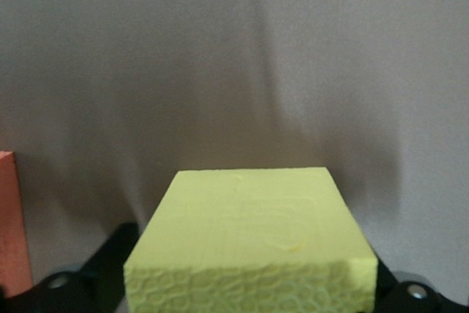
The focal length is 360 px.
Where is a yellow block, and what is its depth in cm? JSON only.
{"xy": [242, 247], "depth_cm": 9.3}
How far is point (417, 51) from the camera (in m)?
0.136
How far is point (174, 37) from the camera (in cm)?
13.2
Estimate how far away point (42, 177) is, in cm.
14.0
